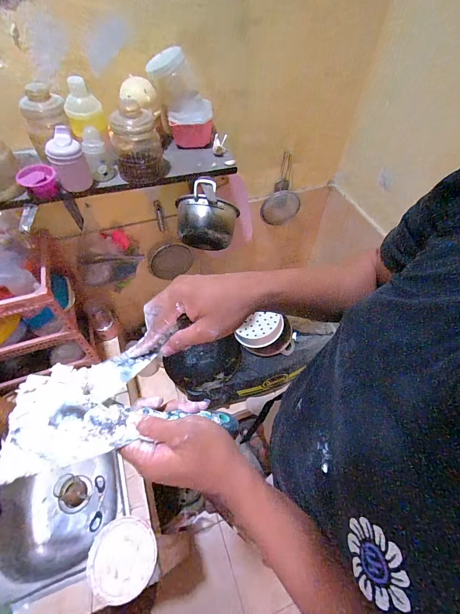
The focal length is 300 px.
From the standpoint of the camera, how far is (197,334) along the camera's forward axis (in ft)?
0.96

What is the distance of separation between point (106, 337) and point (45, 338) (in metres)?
0.28

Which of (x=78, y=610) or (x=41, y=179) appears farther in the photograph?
(x=78, y=610)

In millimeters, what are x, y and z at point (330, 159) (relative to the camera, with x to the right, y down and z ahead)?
(334, -489, 972)

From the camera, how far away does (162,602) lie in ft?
4.61

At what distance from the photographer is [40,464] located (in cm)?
21.4

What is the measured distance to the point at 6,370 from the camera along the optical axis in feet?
3.02

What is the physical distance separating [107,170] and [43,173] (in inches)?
4.97

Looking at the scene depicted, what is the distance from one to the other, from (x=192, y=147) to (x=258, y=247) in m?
0.55

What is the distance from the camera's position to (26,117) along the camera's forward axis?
2.031 ft

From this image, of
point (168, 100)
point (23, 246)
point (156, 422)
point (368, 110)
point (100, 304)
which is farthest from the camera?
point (100, 304)

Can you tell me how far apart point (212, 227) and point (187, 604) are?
1731mm

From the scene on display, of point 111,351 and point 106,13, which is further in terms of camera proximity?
point 111,351

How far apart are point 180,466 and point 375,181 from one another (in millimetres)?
976

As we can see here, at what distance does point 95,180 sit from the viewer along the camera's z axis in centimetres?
66.7

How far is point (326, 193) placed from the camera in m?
1.06

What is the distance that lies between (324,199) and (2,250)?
1.01 m

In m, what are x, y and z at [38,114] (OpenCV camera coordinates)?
(-0.403, -0.406, 0.621)

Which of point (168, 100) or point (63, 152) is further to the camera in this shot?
point (168, 100)

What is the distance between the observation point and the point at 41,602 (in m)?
0.75

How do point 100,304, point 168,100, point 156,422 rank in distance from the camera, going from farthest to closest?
point 100,304 → point 168,100 → point 156,422

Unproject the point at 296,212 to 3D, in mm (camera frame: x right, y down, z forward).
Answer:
(251, -358, 1118)

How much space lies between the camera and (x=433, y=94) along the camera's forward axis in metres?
0.68
